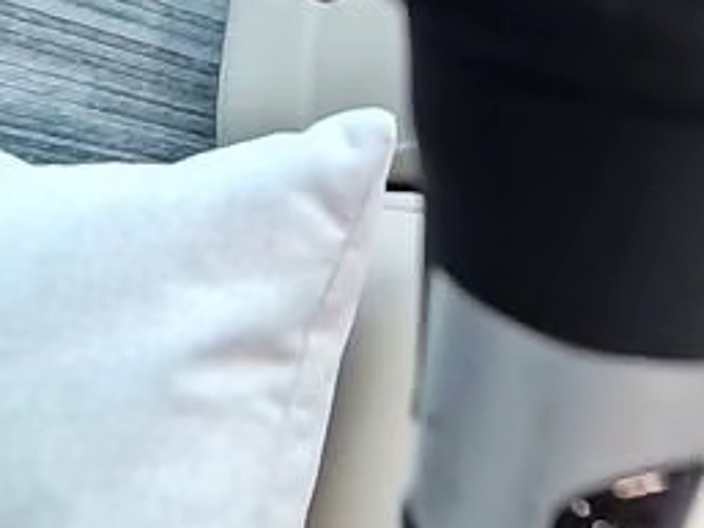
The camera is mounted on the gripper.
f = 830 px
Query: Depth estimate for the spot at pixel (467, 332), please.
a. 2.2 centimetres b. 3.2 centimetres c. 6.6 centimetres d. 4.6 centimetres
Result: c.
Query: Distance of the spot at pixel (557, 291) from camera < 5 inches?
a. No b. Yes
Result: b.
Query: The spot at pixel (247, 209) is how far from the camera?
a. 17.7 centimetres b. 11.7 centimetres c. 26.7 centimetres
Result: c.
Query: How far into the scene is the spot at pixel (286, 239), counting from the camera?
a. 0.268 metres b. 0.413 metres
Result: a.
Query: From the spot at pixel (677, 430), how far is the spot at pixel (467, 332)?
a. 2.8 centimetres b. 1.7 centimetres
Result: b.
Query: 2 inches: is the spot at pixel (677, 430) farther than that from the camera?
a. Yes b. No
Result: a.
